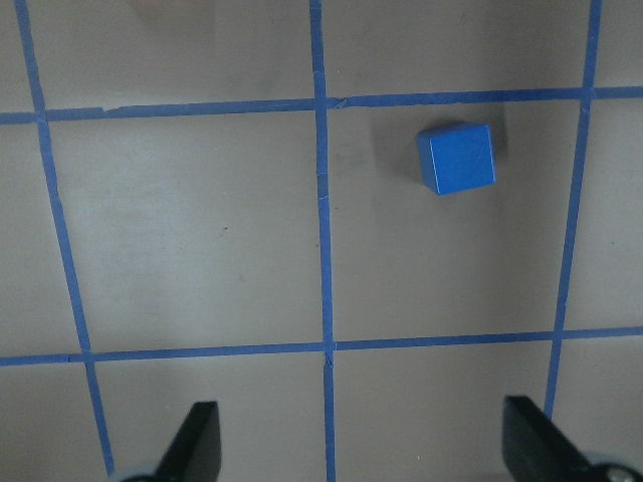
1. Determine the distance from the surface at <102, 306> to the surface at <205, 313>. Give it in mm.
100
2. Report the depth value at the surface at <205, 313>. Give it in mm.
466
3. the surface at <237, 72> or the surface at <451, 291> nearer to camera
surface at <237, 72>
4. I want to know how far the surface at <428, 285> is from the camera. Give it in mm.
463
5. Based on this photo, what's the distance between the surface at <9, 26> and the surface at <409, 31> (mm)?
335
